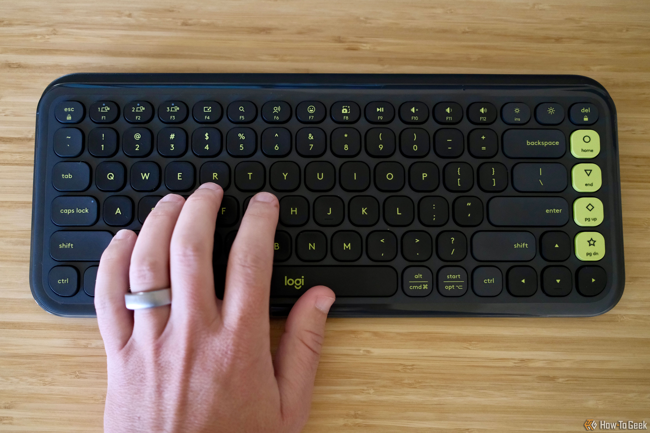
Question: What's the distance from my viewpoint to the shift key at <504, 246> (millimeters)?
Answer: 258 mm

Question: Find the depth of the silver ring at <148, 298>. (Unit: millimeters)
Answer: 227 mm

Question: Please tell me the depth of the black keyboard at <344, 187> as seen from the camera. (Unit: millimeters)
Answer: 260 mm

